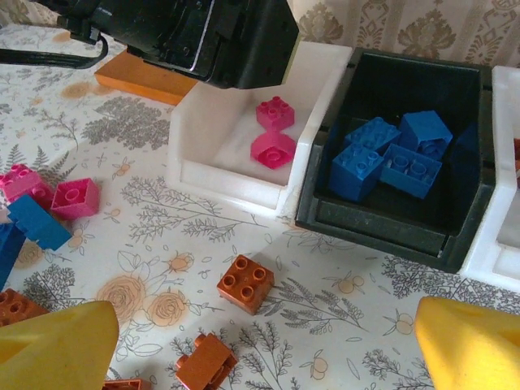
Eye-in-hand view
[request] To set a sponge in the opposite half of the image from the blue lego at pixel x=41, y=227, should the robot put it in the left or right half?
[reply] right
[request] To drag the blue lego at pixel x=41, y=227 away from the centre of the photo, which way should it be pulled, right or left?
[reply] left
